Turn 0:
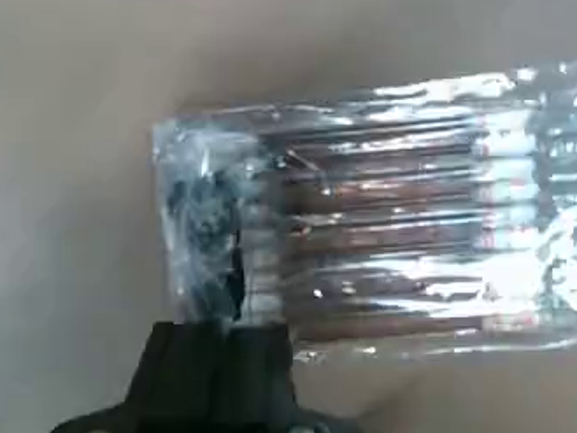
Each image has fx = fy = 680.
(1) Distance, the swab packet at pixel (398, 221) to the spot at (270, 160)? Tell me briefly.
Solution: Around 3.5 centimeters, point to point.
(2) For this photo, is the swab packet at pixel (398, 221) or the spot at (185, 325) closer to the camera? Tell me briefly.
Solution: Should be the spot at (185, 325).
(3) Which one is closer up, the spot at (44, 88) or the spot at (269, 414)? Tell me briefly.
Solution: Should be the spot at (269, 414).
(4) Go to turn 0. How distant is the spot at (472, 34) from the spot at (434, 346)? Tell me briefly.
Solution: Estimated: 8.1 centimeters.
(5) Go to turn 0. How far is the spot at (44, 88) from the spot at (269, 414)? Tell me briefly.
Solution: Close to 9.4 centimeters.
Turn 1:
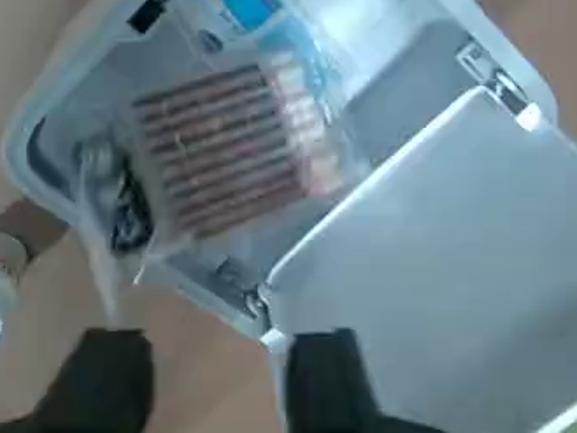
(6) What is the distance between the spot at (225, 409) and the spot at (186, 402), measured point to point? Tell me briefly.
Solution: Estimated: 2.7 centimeters.
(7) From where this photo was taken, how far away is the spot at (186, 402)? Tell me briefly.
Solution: Approximately 45.7 centimeters.
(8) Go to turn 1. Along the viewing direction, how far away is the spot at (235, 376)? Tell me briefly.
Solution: 45.1 centimeters, roughly.
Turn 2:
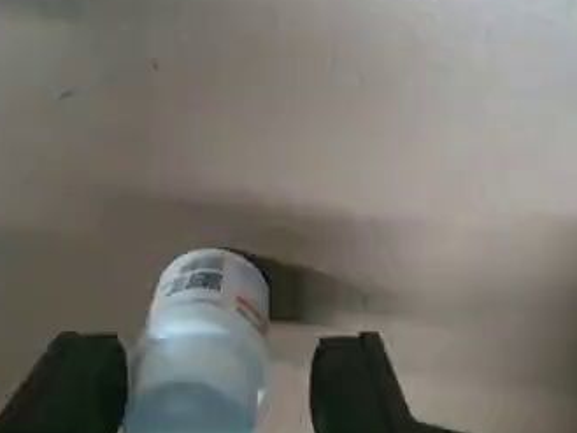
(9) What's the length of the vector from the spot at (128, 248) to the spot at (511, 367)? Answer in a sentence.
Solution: I get 11.8 centimeters.
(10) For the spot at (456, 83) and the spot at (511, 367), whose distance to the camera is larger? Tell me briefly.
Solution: The spot at (511, 367), by depth.
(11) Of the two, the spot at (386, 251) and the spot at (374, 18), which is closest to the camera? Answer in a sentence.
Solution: The nearer one is the spot at (374, 18).
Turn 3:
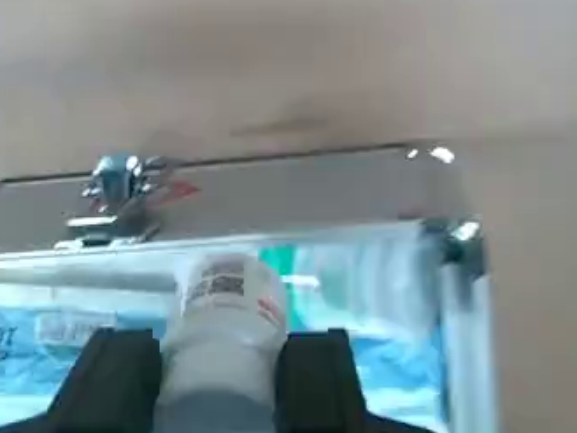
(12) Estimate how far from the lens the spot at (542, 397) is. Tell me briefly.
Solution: About 35.1 centimeters.
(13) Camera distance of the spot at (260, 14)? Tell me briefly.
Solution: Maybe 31.2 centimeters.
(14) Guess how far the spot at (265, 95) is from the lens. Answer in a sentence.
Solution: The spot at (265, 95) sits about 32.3 centimeters away.
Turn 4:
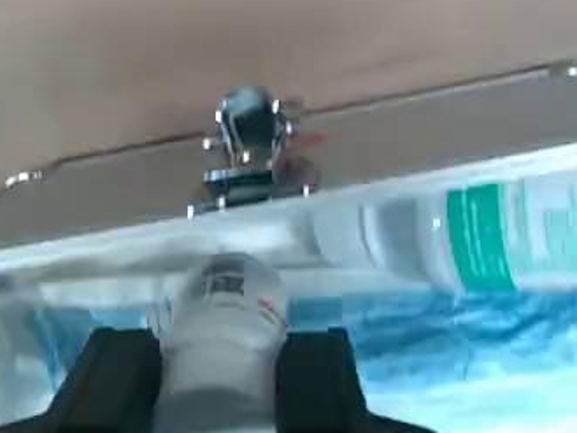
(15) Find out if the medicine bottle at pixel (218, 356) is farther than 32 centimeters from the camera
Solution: no
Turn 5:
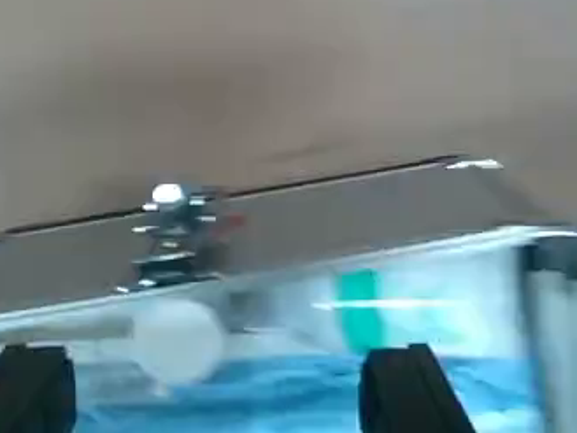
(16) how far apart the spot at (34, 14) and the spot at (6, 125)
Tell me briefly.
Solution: About 5.2 centimeters, straight-line.
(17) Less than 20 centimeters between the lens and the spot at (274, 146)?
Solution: no
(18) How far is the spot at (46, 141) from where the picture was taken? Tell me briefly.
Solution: 30.4 centimeters from the camera.
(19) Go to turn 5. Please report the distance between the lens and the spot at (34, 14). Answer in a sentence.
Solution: It's roughly 28.9 centimeters from the lens.
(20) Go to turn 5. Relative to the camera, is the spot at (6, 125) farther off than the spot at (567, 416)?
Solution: yes
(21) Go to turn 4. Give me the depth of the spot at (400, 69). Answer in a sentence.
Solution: It's roughly 27.1 centimeters from the lens.
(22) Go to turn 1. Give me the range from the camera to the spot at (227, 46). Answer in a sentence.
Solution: It's about 31.6 centimeters away.
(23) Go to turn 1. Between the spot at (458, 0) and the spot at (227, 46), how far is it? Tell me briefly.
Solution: Around 13.2 centimeters, point to point.
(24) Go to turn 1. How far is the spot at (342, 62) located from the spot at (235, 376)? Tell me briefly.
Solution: Looks like 22.2 centimeters.
